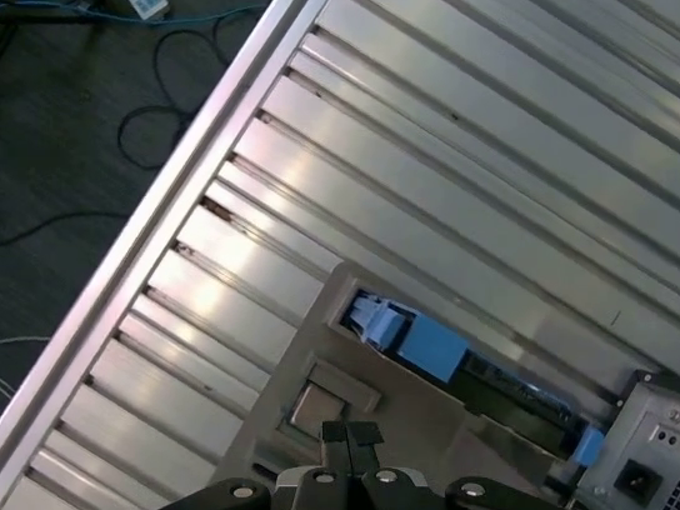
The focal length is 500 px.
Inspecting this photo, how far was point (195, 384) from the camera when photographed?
1.212ft

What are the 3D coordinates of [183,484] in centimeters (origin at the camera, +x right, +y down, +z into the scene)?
(-11.8, 17.2, 36.4)

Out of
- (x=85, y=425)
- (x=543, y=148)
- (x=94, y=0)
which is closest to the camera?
(x=85, y=425)

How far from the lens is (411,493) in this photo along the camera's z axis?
0.354ft

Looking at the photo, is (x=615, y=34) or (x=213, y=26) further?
(x=213, y=26)

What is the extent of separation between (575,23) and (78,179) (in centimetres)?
113.4

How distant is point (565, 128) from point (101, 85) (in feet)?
3.763

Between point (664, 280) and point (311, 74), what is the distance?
12.69 inches

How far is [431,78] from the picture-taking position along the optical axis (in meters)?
0.393

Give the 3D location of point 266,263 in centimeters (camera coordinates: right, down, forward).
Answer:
(-5.6, 0.6, 37.6)

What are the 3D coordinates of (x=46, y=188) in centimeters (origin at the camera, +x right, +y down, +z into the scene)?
(-71.7, -16.4, 116.9)

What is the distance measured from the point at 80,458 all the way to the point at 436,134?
0.367 m

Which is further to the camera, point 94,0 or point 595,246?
point 94,0

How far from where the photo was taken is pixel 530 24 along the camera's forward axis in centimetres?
40.1

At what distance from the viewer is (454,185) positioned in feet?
1.282

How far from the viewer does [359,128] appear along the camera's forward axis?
0.386 meters

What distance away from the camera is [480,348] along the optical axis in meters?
0.385

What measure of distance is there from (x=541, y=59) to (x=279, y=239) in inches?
9.98

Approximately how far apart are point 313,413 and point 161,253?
164 millimetres

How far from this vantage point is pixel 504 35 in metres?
0.399

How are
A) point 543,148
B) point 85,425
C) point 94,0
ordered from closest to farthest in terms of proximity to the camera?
point 85,425 → point 543,148 → point 94,0

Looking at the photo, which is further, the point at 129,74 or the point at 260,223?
the point at 129,74

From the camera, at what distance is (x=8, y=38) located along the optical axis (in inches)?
44.71
